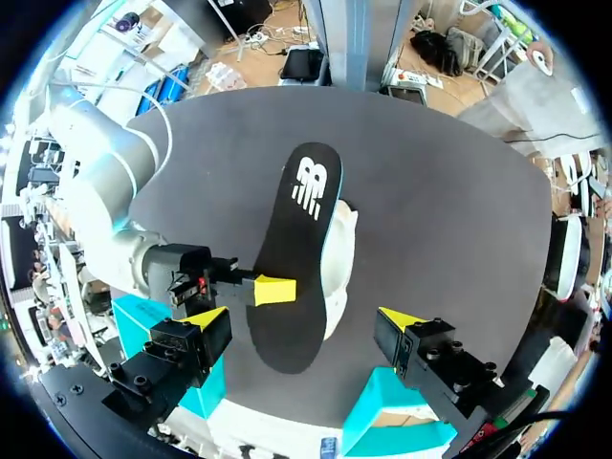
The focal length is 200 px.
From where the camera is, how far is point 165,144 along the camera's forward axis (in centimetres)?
46.7

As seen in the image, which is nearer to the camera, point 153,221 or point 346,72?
point 153,221

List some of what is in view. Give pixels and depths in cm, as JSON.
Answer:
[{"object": "insole", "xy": [288, 229], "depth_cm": 19.3}, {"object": "shoe", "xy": [341, 243], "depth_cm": 32.7}]

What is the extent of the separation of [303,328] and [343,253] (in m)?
0.155

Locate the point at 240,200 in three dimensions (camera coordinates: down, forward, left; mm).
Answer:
(-76, 433, 142)

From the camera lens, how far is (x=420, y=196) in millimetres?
368

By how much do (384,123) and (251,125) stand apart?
0.997 feet

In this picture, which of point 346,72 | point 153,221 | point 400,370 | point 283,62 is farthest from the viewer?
point 283,62

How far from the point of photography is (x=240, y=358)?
46.5cm

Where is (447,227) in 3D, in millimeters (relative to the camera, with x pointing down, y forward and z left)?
(-16, 360, -311)

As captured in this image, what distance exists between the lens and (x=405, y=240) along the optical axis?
37.9 centimetres

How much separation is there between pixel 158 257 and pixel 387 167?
42.2 centimetres

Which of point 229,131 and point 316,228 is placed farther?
point 229,131

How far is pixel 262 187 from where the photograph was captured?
1.387 feet

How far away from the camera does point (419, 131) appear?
35.6 cm

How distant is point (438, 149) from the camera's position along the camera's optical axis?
0.351 metres

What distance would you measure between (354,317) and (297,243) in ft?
0.983

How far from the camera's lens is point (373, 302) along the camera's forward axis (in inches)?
15.67
